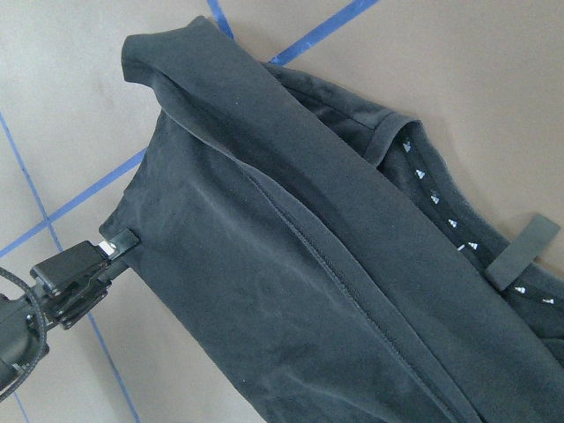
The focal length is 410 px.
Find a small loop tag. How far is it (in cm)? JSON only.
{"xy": [541, 229], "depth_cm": 25.4}
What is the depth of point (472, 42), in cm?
25.1
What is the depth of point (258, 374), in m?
0.390
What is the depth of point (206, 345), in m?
0.420
